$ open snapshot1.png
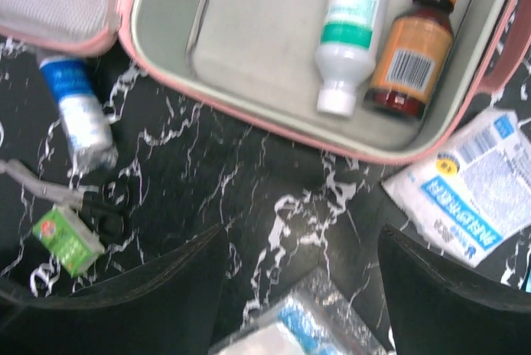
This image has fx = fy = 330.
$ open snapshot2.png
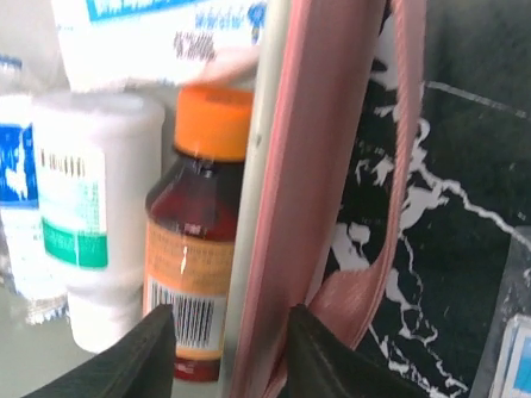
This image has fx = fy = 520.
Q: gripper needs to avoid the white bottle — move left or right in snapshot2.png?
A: right
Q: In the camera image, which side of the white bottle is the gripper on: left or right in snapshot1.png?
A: left
